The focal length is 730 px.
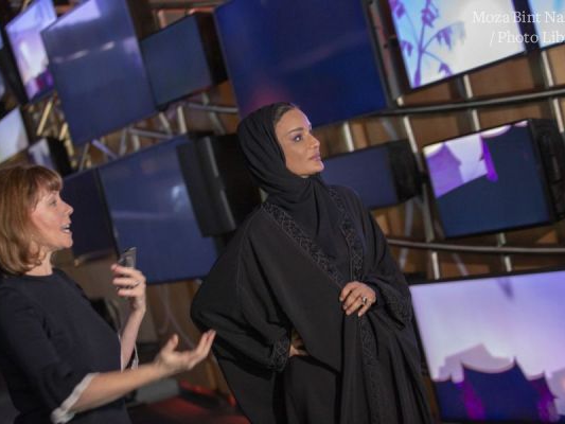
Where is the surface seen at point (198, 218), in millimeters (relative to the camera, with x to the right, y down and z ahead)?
(-413, 34, 3602)

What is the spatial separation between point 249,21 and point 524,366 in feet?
5.99

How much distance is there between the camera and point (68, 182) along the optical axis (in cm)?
494

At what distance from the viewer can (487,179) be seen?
7.99 feet

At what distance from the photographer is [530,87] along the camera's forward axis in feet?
8.31

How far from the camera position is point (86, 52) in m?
4.38

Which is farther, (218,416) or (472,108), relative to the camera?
(218,416)

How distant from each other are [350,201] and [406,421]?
607 millimetres

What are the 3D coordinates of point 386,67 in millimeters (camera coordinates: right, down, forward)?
(392, -546, 2744)

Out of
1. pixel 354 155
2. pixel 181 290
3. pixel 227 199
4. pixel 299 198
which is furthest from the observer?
pixel 181 290

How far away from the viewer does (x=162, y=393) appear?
5.02 m

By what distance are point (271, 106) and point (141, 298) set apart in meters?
0.65

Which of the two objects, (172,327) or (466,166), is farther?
(172,327)

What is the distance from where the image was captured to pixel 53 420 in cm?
140

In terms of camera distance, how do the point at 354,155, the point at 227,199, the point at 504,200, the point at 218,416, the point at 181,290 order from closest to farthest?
the point at 504,200 < the point at 354,155 < the point at 227,199 < the point at 218,416 < the point at 181,290

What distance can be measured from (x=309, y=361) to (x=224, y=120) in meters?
2.45

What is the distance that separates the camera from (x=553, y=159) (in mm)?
2332

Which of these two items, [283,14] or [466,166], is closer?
[466,166]

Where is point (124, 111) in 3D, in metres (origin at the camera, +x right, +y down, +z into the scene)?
(-0.92, -0.58, 4.24)

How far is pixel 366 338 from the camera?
76.0 inches

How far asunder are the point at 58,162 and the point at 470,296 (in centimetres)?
366

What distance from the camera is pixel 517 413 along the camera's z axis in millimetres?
2526

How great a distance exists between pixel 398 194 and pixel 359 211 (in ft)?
2.42
